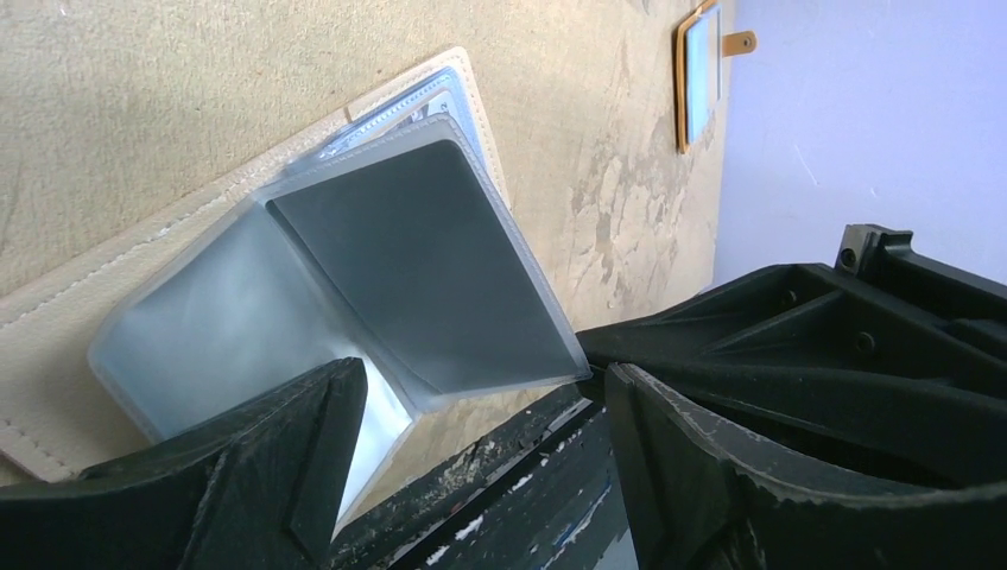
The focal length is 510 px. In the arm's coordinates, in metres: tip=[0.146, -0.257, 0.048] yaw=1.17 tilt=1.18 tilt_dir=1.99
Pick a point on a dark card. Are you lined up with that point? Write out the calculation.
Dark card: pixel (405, 254)
Spot straight below the gripper: (462, 369)
Gap right in the image ≈ -0.023 m
Gap up in the image ≈ 0.035 m
Image right, in the arm's axes = (cos(yaw), sin(yaw)) = (cos(1.17), sin(1.17)) = (0.390, 0.921)
Image up, in the arm's axes = (-sin(yaw), cos(yaw)) = (-0.921, 0.390)
Move = gap right * image right + gap up * image up = -0.023 * (0.390, 0.921) + 0.035 * (-0.921, 0.390) = (-0.041, -0.008) m
Target = tip + move = (0.146, -0.257) + (-0.041, -0.008) = (0.105, -0.265) m
Distance to move = sqrt((-0.041)^2 + (-0.008)^2) = 0.042 m
Lined up (within 0.02 m)? 0.042 >= 0.02, so no
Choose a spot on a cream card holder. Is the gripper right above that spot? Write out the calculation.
Cream card holder: pixel (73, 358)
Spot straight below the gripper: (462, 369)
Gap right in the image ≈ -0.082 m
Gap up in the image ≈ 0.016 m
Image right, in the arm's axes = (cos(yaw), sin(yaw)) = (cos(1.17), sin(1.17)) = (0.390, 0.921)
Image up, in the arm's axes = (-sin(yaw), cos(yaw)) = (-0.921, 0.390)
Move = gap right * image right + gap up * image up = -0.082 * (0.390, 0.921) + 0.016 * (-0.921, 0.390) = (-0.047, -0.069) m
Target = tip + move = (0.146, -0.257) + (-0.047, -0.069) = (0.099, -0.326) m
Distance to move = sqrt((-0.047)^2 + (-0.069)^2) = 0.083 m
Lined up (within 0.02 m)? 0.083 >= 0.02, so no
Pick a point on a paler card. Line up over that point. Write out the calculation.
Paler card: pixel (417, 106)
Spot straight below the gripper: (462, 369)
Gap right in the image ≈ 0.013 m, after correcting for the viewing angle (in raw pixels, the point is left of the landing spot)
Gap up in the image ≈ 0.083 m
Image right, in the arm's axes = (cos(yaw), sin(yaw)) = (cos(1.17), sin(1.17)) = (0.390, 0.921)
Image up, in the arm's axes = (-sin(yaw), cos(yaw)) = (-0.921, 0.390)
Move = gap right * image right + gap up * image up = 0.013 * (0.390, 0.921) + 0.083 * (-0.921, 0.390) = (-0.071, 0.044) m
Target = tip + move = (0.146, -0.257) + (-0.071, 0.044) = (0.075, -0.213) m
Distance to move = sqrt((-0.071)^2 + 0.044^2) = 0.084 m
Lined up before moving (within 0.02 m)? 0.084 >= 0.02, so no
